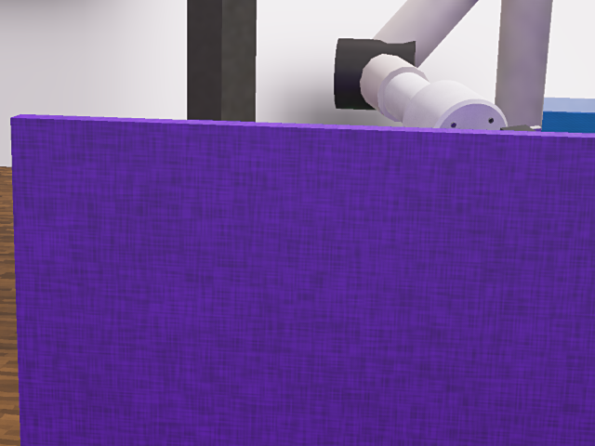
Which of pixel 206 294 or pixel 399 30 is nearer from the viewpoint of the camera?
pixel 206 294

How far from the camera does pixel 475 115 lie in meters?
0.97

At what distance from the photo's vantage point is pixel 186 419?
0.78 m

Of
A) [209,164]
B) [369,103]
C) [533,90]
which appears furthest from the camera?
[533,90]

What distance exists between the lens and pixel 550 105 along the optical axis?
4.51 m

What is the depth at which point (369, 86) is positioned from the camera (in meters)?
1.11

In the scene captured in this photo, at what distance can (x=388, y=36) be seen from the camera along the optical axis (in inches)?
44.98

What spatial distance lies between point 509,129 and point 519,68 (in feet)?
1.04

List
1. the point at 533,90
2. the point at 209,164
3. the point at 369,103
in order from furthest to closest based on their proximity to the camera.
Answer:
the point at 533,90
the point at 369,103
the point at 209,164

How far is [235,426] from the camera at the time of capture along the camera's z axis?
0.78m

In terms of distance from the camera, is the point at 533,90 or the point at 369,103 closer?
the point at 369,103

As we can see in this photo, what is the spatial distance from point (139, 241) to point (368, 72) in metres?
0.43

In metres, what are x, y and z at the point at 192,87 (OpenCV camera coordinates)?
(-0.219, -0.283, 2.456)

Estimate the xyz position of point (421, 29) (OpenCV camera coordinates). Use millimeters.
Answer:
(121, -188, 1142)

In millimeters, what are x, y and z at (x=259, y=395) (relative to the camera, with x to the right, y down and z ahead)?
(-25, 113, 769)

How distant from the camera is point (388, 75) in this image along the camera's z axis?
108.6 centimetres

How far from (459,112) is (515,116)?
0.35 m

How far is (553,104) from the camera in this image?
4.55 meters

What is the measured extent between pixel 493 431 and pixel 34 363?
30.4cm

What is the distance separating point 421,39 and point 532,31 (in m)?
0.16

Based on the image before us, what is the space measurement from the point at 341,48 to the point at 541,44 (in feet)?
0.82

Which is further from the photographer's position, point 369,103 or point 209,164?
point 369,103

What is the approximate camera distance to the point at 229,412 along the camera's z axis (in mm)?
774
